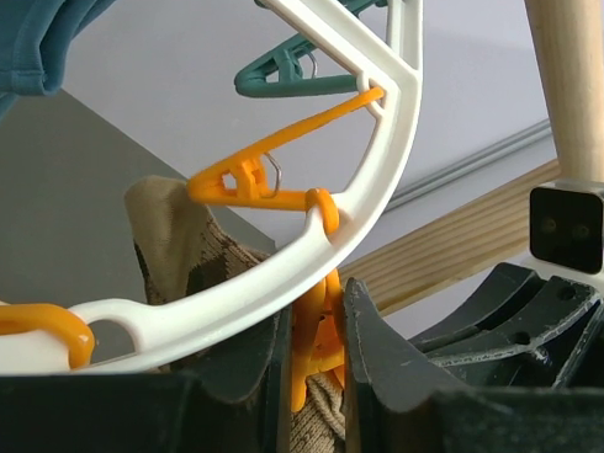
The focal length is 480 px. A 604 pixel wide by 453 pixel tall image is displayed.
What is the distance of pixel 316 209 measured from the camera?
0.129 m

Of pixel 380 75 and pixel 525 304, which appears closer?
pixel 380 75

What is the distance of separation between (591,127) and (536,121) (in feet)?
2.732

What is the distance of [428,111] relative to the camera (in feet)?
3.107

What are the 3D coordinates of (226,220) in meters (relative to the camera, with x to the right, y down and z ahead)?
(-0.164, -0.012, 1.049)

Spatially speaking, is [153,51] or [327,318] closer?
[327,318]

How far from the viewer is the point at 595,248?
0.741 ft

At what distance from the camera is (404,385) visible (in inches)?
2.79

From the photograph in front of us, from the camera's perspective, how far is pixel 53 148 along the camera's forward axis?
690 millimetres

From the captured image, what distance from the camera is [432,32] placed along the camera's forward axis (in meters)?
0.808

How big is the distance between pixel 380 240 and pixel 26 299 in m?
0.761

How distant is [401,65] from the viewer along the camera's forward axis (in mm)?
152

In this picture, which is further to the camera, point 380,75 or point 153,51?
point 153,51

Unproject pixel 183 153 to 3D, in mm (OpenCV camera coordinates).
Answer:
(-223, -138, 912)

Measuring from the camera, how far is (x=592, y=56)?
239mm

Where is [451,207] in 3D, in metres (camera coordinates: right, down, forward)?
(0.335, -0.043, 1.066)

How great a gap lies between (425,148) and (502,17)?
0.990 ft

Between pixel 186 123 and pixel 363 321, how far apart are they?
810 mm

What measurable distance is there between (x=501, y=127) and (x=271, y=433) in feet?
3.499

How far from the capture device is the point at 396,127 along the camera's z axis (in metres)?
0.150

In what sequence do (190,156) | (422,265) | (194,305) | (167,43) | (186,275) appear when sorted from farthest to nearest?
1. (190,156)
2. (167,43)
3. (422,265)
4. (186,275)
5. (194,305)

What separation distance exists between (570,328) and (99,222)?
65.4 cm

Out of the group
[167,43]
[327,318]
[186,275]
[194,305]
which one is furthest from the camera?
[167,43]
